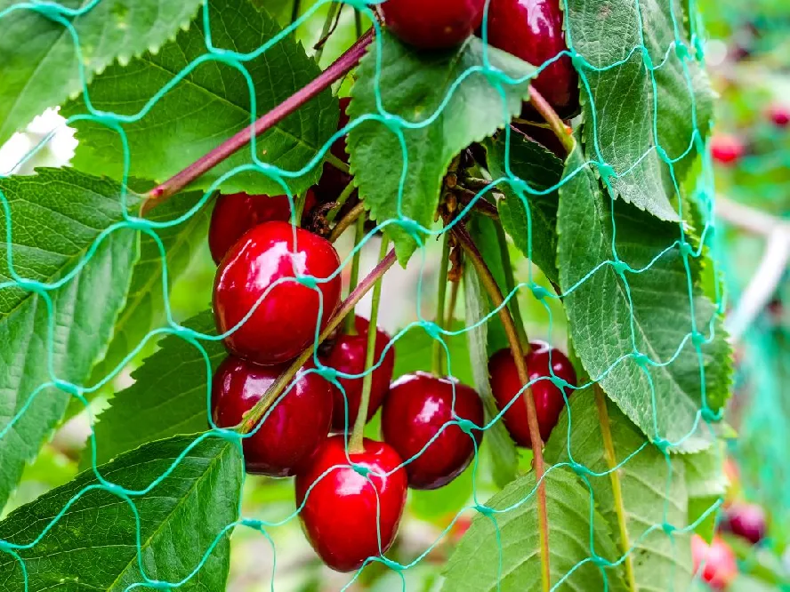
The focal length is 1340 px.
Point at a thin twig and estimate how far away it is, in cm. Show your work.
Pixel: (524, 380)
Edges: (463, 223), (548, 588)
Apparent span = √((548 − 463)² + (588 − 223)²) = 375 px
Physical span ≈ 7.1 cm
Depth = focal length × physical span / apparent span = 1340 × 7.1 / 375 = 25.4 cm
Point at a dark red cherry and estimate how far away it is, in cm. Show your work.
Pixel: (282, 299)
Edges: (243, 357), (303, 231)
Apparent span = √((303 − 243)² + (357 − 231)²) = 140 px
Physical span ≈ 2.4 cm
Depth = focal length × physical span / apparent span = 1340 × 2.4 / 140 = 23.0 cm
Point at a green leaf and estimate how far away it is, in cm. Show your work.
Pixel: (638, 312)
Edges: (568, 157), (702, 448)
Apparent span = √((702 − 568)² + (448 − 157)²) = 320 px
Physical span ≈ 6.3 cm
Depth = focal length × physical span / apparent span = 1340 × 6.3 / 320 = 26.4 cm
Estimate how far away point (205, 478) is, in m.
0.231
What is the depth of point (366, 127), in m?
0.224
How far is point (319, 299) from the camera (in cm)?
22.8
